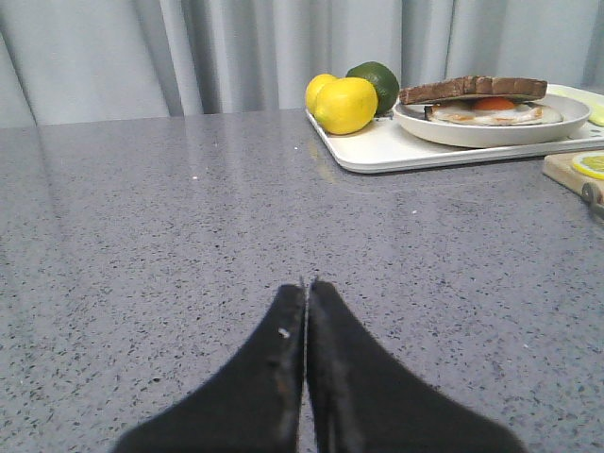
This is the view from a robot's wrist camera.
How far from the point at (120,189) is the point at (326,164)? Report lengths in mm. 194 mm.
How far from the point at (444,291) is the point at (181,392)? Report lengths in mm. 143 mm.
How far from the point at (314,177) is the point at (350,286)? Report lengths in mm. 178 mm.
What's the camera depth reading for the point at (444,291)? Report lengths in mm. 252 mm.
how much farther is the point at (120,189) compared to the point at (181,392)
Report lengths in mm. 226 mm.
